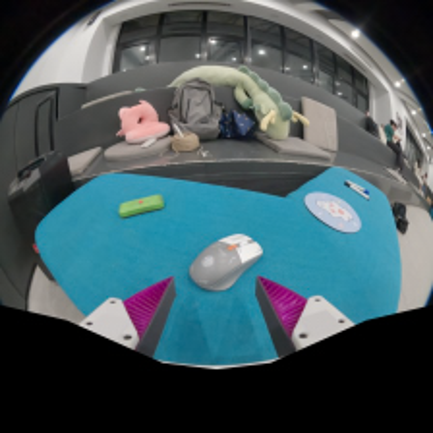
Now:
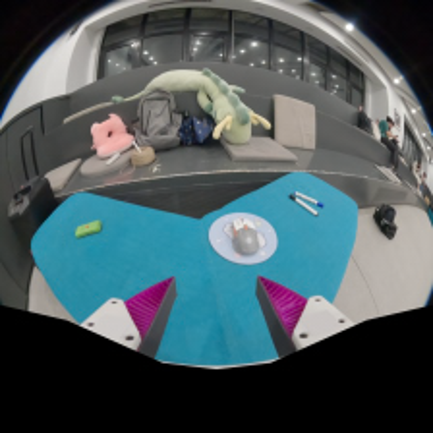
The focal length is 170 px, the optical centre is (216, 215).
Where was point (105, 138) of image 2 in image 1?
[135, 123]
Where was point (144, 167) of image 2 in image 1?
[189, 152]
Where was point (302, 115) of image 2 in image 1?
[326, 117]
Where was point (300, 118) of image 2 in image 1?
[324, 121]
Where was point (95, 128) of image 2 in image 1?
[124, 112]
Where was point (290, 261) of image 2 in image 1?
[372, 231]
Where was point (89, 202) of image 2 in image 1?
[130, 180]
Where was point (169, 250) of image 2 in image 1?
[277, 224]
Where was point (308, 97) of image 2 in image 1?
[324, 102]
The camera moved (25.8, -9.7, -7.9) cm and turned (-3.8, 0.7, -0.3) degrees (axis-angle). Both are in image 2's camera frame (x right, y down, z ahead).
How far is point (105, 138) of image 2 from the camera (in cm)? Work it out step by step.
In image 1: (135, 123)
Lens distortion: too large to triangulate
Estimated depth ≈ 88.8 cm
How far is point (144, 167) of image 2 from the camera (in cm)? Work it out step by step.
In image 1: (189, 152)
Lens distortion: too large to triangulate
Estimated depth ≈ 85.4 cm
